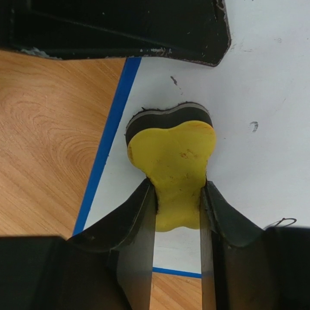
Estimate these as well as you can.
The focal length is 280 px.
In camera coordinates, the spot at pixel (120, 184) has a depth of seventeen centimetres.
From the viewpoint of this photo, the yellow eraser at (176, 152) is twelve centimetres away.
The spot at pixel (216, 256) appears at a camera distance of seven centimetres.
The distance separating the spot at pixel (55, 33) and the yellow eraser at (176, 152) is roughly seven centimetres.
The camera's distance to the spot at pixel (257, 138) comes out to fourteen centimetres.
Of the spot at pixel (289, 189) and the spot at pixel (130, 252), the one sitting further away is the spot at pixel (289, 189).
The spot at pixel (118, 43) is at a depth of nine centimetres.
